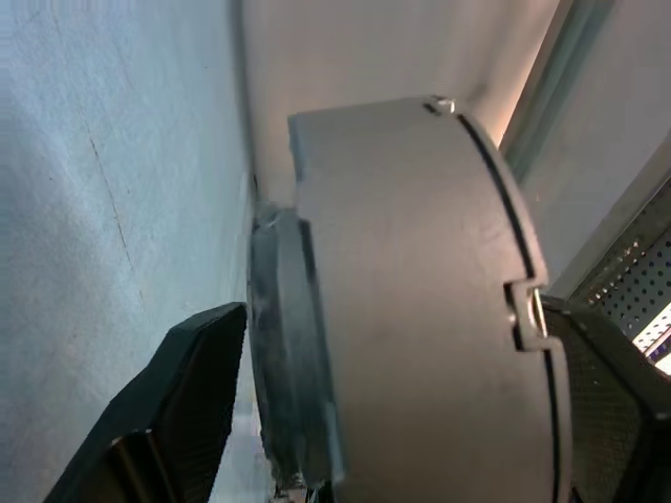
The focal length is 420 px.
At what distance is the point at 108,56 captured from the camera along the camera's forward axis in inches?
6.93

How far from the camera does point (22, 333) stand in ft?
0.372

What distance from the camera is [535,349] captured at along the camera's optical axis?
64 mm

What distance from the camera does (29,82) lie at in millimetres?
125

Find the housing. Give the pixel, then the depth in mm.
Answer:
(419, 304), 64 mm

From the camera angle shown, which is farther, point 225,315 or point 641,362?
point 225,315

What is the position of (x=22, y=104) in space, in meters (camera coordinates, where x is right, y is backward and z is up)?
(-0.093, -0.121, 0.045)

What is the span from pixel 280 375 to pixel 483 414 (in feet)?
0.110

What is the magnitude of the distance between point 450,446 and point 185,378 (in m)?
0.045

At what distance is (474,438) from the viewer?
0.064 meters

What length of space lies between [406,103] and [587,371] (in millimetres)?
64

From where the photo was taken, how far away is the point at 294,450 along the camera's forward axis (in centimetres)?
7.1

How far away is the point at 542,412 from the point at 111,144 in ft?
0.613

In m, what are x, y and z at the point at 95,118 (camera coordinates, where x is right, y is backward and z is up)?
(-0.096, -0.165, 0.055)

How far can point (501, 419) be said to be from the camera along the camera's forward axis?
0.063 m

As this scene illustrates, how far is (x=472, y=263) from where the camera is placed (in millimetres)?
67

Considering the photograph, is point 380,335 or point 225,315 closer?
point 380,335
